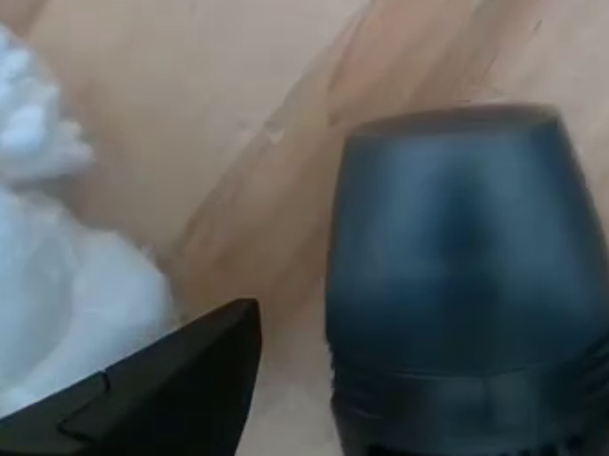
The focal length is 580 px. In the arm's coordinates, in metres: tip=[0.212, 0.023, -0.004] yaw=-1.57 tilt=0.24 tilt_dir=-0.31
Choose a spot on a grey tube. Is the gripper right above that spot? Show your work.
Grey tube: at (470, 322)
Spot straight below the gripper: (443, 330)
Error right in the image ≈ -0.001 m
Error up in the image ≈ 0.010 m
Image right, in the arm's axes = (cos(yaw), sin(yaw)) = (cos(-1.57), sin(-1.57)) = (0.001, -1.000)
Image up, in the arm's axes = (-sin(yaw), cos(yaw)) = (1.000, 0.001)
Move = error right × image right + error up × image up = -0.001 × (0.001, -1.000) + 0.010 × (1.000, 0.001) = (0.010, 0.001) m
Target = tip + move = (0.212, 0.023) + (0.010, 0.001) = (0.222, 0.024) m
Length of the move = √(0.010² + 0.001²) = 0.010 m
Lined up (within 0.02 m)? 0.010 < 0.02, so yes
